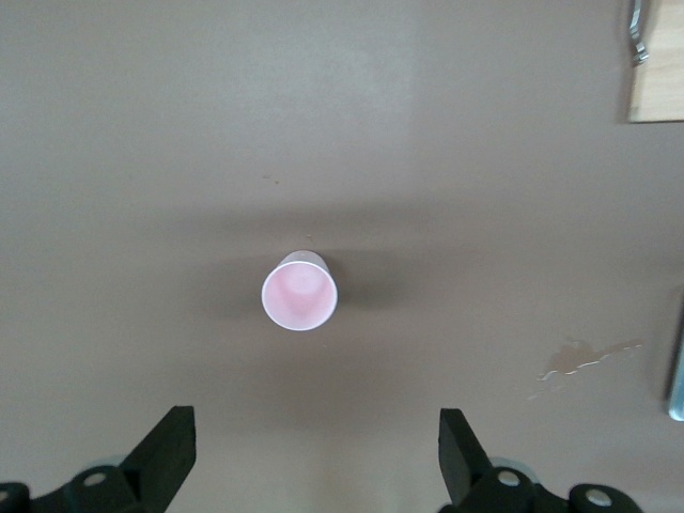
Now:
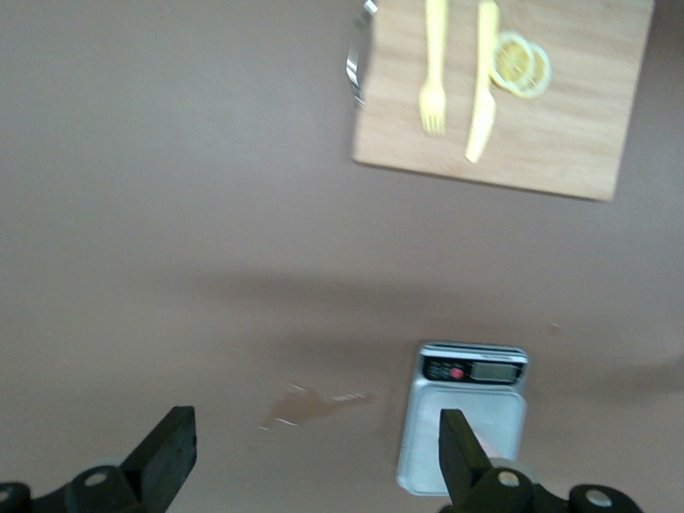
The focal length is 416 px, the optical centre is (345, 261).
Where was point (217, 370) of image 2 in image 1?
[502, 336]
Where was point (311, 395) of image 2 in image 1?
[584, 347]
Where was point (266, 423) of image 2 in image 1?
[544, 376]
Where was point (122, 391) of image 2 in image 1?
[421, 365]
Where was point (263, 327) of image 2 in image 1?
[542, 293]
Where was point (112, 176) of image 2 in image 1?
[407, 177]
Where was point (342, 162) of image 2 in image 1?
[615, 125]
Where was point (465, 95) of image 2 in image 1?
out of view
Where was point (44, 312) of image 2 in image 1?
[355, 307]
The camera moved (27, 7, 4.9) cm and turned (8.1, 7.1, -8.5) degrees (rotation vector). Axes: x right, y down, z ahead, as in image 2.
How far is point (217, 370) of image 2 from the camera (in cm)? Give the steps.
Match in image 1: (502, 336)
Lens distortion: small
Corrected for the turn = (502, 336) rotated by (-8.1, -7.1, 8.5) degrees = (433, 414)
Shift in x = 433 - 217 = 216 px
Pixels from centre = 433 - 345 = 88 px
Depth = (focal length · move right - pixels from centre · move ahead) / shift = (416 · 27 - 88 · 4.9) / 216 = (11232 - 431.2) / 216 = 10800.8 / 216 = 50.0 cm
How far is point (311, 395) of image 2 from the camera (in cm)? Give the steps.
Match in image 1: (584, 347)
Lens distortion: small
Corrected for the turn = (584, 347) rotated by (-8.1, -7.1, 8.5) degrees = (510, 434)
Shift in x = 510 - 311 = 199 px
Pixels from centre = 510 - 345 = 165 px
Depth = (focal length · move right - pixels from centre · move ahead) / shift = (416 · 27 - 165 · 4.9) / 199 = (11232 - 808.5) / 199 = 10423.5 / 199 = 52.4 cm
